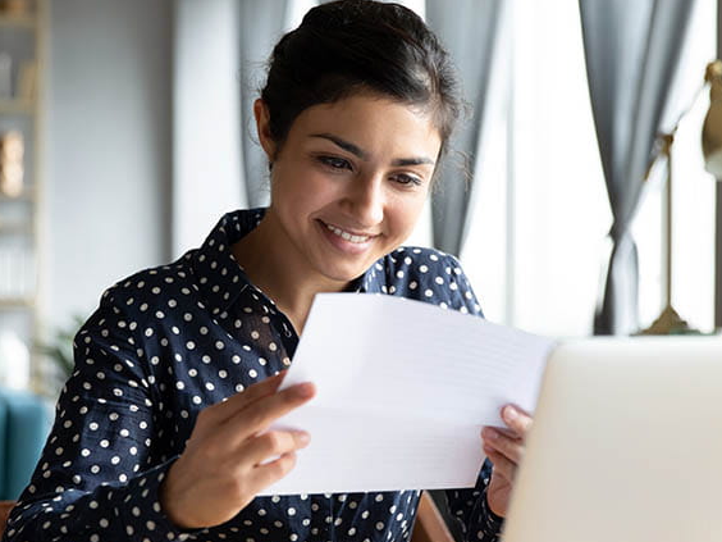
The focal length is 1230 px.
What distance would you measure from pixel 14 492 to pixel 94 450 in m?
2.66

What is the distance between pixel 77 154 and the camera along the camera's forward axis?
5957 millimetres

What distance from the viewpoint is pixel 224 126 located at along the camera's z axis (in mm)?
5913

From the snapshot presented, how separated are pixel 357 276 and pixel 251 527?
30 centimetres

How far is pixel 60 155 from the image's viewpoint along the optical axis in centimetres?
594

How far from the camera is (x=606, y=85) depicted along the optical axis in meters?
2.73

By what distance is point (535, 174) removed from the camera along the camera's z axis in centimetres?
383

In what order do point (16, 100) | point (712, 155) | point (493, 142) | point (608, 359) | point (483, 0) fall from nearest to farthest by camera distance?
point (608, 359) < point (712, 155) < point (483, 0) < point (493, 142) < point (16, 100)

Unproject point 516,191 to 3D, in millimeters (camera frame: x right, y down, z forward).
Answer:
(491, -250, 3876)

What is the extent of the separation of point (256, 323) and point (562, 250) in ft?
8.10

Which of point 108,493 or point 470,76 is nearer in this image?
point 108,493

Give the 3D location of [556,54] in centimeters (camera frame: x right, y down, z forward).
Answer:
(60, -66, 375)

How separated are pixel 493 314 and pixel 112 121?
107 inches

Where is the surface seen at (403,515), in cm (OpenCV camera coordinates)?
(5, 30, 149)

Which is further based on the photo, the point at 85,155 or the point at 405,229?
the point at 85,155

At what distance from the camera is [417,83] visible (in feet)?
4.36

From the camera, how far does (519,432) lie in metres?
1.05

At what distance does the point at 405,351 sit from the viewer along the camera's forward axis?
3.04 feet

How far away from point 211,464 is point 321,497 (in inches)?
18.5

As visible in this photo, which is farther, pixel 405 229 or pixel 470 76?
pixel 470 76

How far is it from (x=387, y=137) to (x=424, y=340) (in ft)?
1.35

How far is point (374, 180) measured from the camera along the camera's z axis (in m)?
1.29

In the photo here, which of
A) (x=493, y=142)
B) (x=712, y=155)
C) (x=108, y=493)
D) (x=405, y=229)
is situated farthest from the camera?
(x=493, y=142)
